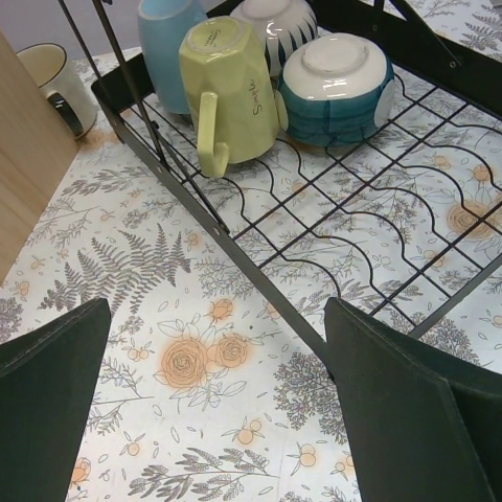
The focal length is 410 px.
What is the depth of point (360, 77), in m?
0.357
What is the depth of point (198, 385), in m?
0.335
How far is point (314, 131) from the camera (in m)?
0.385
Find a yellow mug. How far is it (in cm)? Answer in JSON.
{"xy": [222, 56], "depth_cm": 32.5}
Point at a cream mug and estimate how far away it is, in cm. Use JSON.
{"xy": [45, 62], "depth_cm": 46.6}
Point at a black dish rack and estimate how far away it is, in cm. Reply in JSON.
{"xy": [375, 190], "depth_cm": 38.7}
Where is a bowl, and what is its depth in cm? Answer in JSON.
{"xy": [336, 88], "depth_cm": 35.8}
